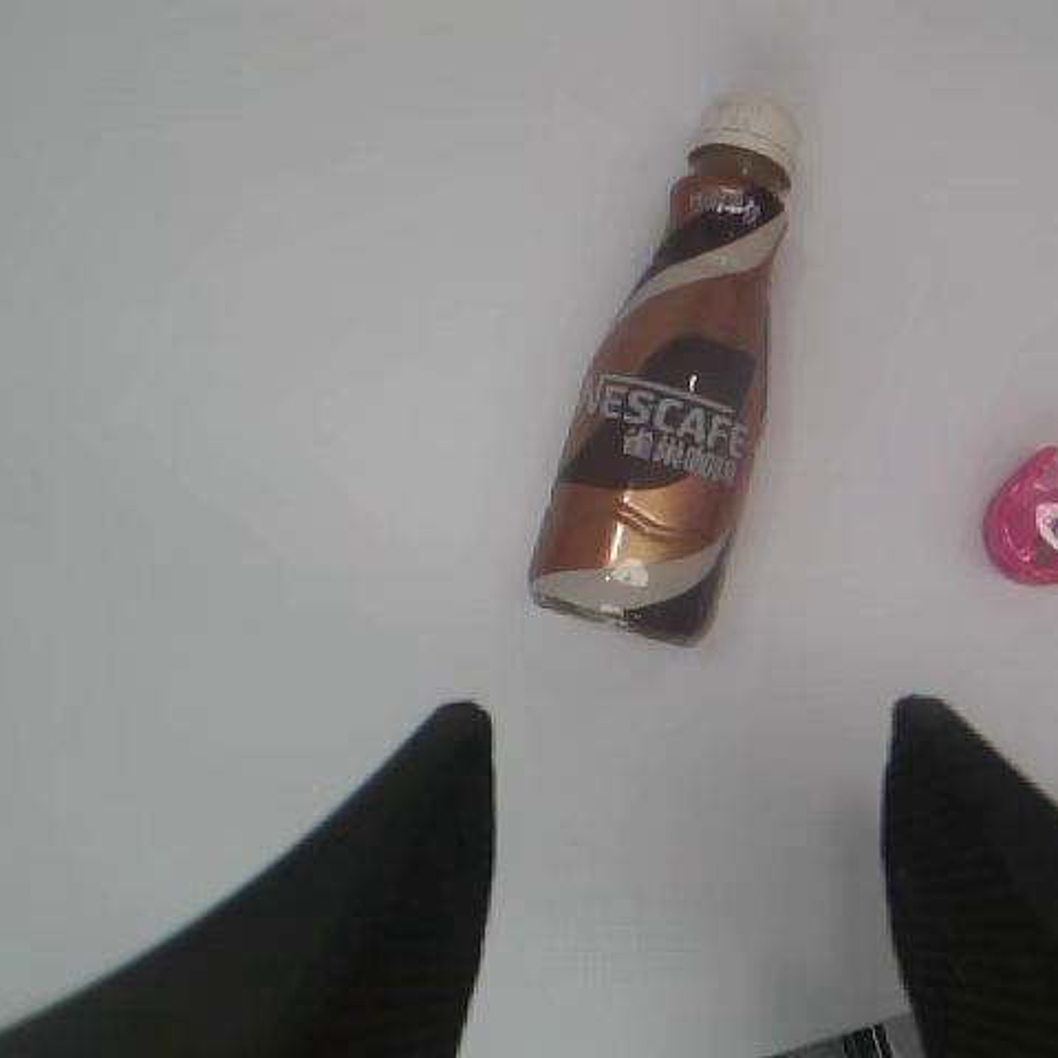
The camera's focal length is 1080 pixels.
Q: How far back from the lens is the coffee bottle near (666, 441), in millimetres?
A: Approx. 301 mm.
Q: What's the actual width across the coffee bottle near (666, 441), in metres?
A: Approx. 0.049 m.
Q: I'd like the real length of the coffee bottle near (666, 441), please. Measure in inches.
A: Approx. 6.3 in.
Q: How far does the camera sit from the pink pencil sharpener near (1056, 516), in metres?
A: Approx. 0.332 m.
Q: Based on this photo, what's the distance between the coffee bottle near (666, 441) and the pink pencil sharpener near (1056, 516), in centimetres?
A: Approx. 12.5 cm.
